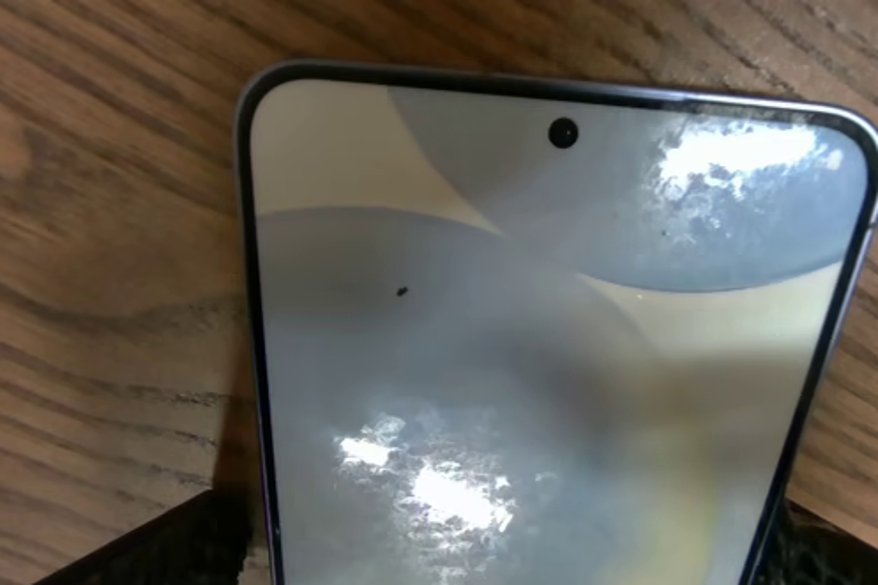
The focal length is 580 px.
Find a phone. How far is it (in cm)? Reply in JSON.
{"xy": [553, 255], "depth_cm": 7.1}
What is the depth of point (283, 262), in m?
0.07
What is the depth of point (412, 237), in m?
0.07
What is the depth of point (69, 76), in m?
0.07
